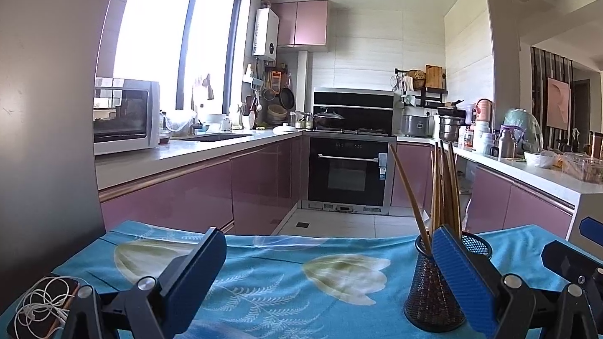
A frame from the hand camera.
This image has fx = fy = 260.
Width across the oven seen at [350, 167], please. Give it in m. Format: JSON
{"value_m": 0.82}
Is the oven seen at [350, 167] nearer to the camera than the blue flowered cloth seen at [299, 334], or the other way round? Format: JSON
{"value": "blue flowered cloth"}
